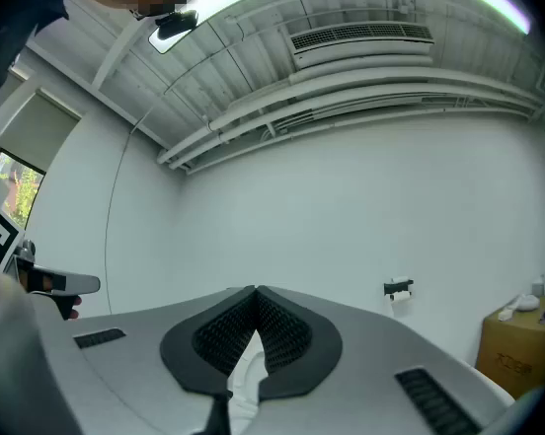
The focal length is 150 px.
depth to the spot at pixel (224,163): 67.2in.
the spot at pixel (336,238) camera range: 40.1in.
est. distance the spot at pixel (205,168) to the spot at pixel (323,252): 68.9in.
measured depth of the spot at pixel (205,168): 72.0in.
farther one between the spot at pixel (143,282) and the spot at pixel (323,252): The spot at pixel (143,282).
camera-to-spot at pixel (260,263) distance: 45.4in.
